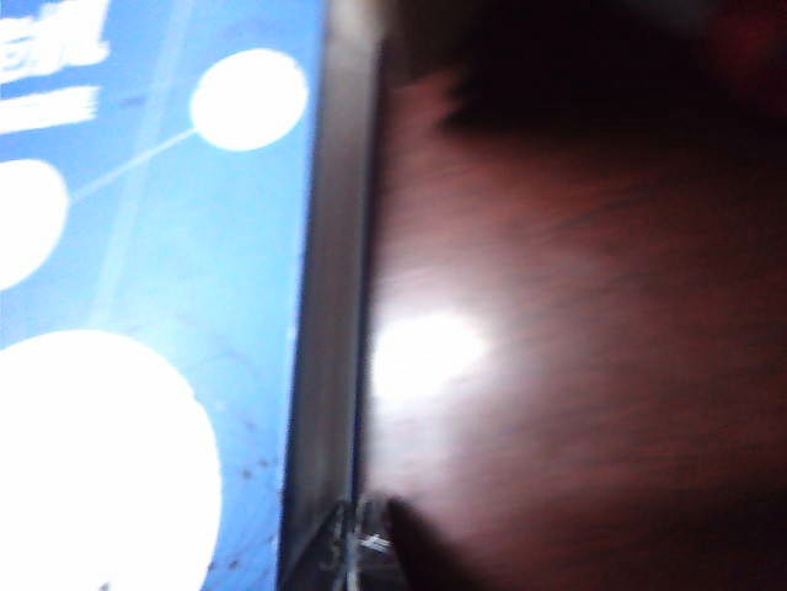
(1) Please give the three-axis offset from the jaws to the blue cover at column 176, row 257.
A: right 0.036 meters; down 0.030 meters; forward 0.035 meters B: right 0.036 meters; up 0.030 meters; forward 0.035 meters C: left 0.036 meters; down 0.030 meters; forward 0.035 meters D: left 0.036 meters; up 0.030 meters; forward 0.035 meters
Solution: D
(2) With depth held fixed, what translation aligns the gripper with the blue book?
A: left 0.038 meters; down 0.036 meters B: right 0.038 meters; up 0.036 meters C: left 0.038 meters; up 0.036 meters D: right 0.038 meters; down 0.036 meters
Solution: C
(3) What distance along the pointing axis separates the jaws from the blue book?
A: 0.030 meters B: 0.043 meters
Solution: B
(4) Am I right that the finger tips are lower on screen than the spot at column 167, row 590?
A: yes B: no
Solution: B
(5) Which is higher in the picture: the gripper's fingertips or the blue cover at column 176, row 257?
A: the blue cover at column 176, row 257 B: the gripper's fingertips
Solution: A
